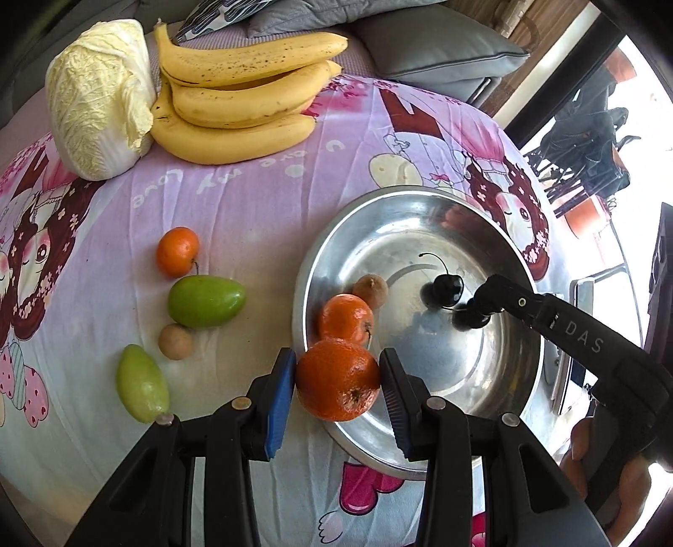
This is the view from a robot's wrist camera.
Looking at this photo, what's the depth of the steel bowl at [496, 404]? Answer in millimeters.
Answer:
184 millimeters
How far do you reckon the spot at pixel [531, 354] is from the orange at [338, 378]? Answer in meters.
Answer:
0.207 meters
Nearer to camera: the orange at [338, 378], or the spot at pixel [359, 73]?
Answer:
the orange at [338, 378]
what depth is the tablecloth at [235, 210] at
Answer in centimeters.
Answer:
19.1 centimeters
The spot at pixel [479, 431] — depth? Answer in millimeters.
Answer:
65 millimeters
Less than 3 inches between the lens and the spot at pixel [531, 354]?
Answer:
no
